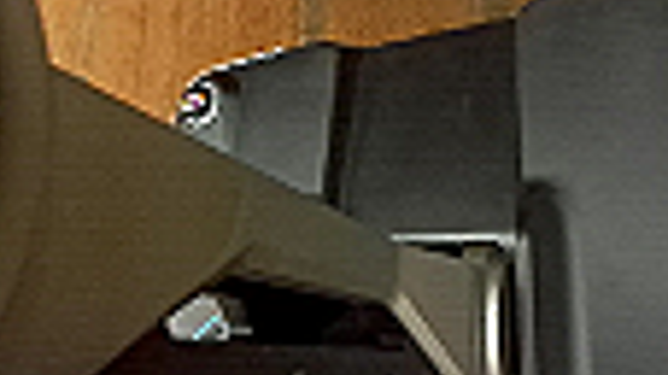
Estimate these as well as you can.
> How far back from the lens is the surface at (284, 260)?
Roughly 19.4 cm.
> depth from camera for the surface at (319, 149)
Roughly 52.8 cm.
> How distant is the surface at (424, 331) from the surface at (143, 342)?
Roughly 15.7 cm.
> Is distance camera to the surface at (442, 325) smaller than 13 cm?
Nope.
